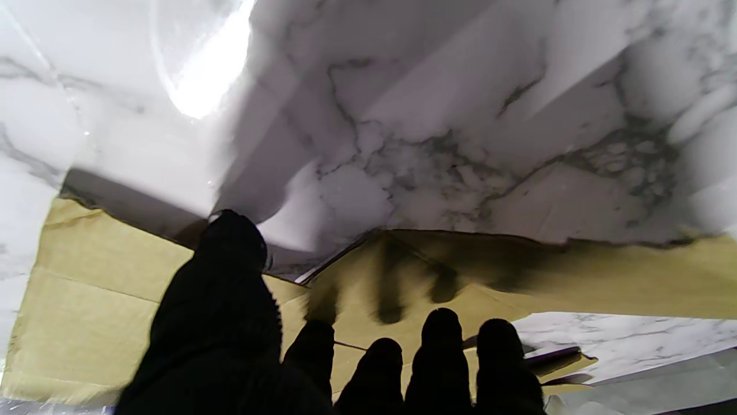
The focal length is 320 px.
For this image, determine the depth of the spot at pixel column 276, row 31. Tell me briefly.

Maybe 7.2 cm.

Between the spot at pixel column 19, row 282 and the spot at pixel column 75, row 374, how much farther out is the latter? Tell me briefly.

About 7.9 cm.

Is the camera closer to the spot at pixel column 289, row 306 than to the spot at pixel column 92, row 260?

No

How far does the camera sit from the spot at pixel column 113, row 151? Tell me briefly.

It's roughly 9.1 cm from the lens.

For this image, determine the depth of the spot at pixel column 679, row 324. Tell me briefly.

Estimated at 27.3 cm.

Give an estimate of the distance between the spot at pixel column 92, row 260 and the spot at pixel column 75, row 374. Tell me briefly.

Roughly 15.3 cm in a straight line.

